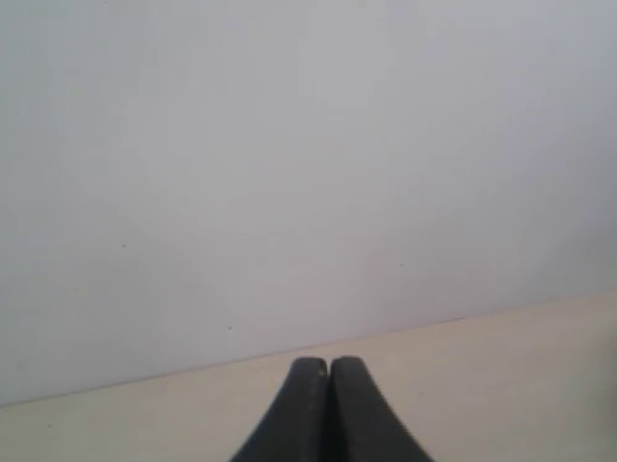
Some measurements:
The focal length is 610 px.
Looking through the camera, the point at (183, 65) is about 61.5 cm away.
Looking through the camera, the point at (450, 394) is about 56.6 cm away.
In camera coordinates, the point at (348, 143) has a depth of 64.3 cm.
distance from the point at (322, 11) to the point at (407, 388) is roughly 37.6 cm
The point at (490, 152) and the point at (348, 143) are 15.2 cm apart.
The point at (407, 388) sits 58.9 cm from the camera.
